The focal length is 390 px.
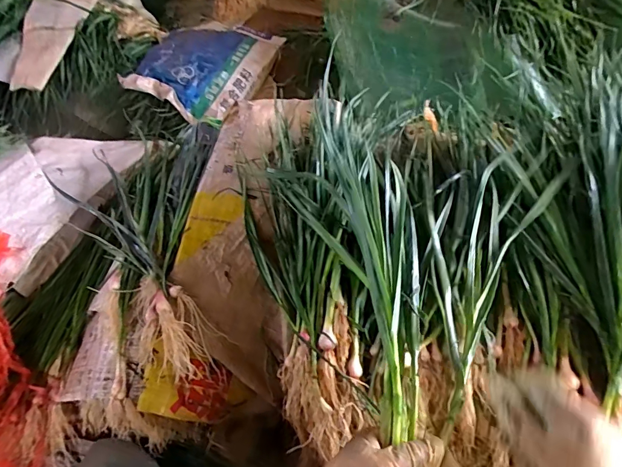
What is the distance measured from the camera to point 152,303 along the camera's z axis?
517 millimetres

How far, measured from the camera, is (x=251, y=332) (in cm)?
51.4

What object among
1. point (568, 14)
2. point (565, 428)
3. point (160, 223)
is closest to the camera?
point (565, 428)

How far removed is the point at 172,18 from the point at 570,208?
185.9 centimetres

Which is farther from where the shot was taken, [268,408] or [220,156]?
[220,156]

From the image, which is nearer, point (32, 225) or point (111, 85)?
point (32, 225)

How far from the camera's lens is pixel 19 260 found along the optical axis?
2.181 ft

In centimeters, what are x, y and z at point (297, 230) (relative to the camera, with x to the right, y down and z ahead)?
(-1.8, -0.4, 50.0)

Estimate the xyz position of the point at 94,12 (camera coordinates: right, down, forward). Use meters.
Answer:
(-0.721, -0.735, 1.287)

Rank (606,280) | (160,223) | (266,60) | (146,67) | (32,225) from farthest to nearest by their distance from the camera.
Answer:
(266,60), (146,67), (32,225), (160,223), (606,280)

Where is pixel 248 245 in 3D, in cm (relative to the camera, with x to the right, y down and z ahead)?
(-9.1, 1.7, 56.3)

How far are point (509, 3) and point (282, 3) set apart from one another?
1.031 meters

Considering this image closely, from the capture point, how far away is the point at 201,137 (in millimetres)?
758

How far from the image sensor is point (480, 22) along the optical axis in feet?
3.072

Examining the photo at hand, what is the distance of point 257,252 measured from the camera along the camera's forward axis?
0.552 meters

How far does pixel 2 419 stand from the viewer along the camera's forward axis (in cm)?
59.6

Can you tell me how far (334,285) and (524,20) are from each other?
2.892ft

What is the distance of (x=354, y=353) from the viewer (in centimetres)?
43.8

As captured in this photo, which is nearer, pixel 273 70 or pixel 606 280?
pixel 606 280

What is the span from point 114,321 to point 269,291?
217mm

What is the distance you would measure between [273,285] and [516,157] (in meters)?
0.367

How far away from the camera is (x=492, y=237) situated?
44.1cm

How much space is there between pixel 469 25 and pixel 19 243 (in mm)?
1069
